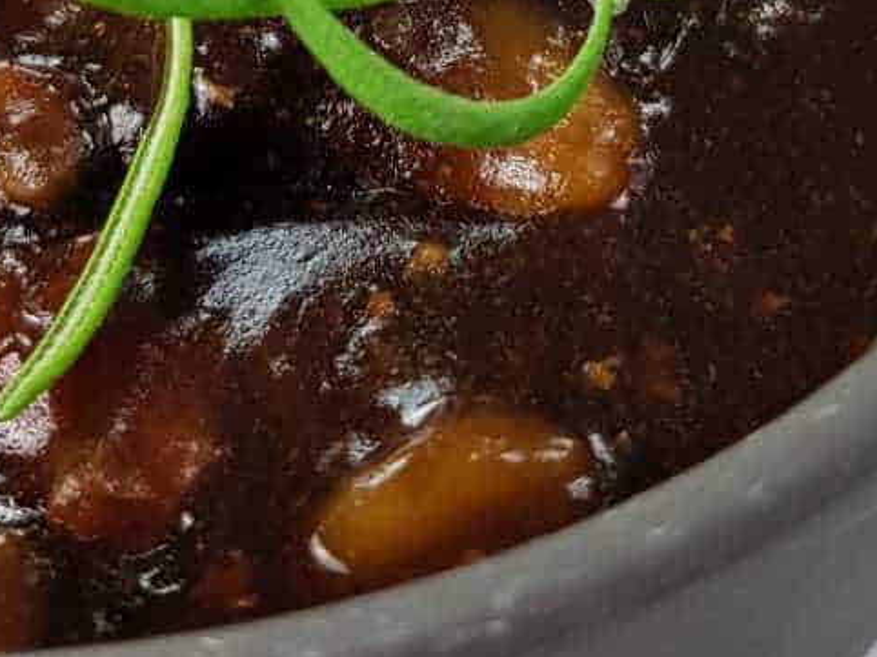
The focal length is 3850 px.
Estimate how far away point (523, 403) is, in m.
0.26
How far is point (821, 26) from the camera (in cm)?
28.6
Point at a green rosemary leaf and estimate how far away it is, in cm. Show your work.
Location: (110, 235)
Endpoints: (2, 423), (190, 22)
Apparent size = sqrt((190 - 2)^2 + (423 - 22)^2) = 443 px
Real size ≈ 2.9 cm
Depth = focal length * real size / apparent size = 3850 * 2.9 / 443 = 25.2 cm
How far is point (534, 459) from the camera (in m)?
0.25
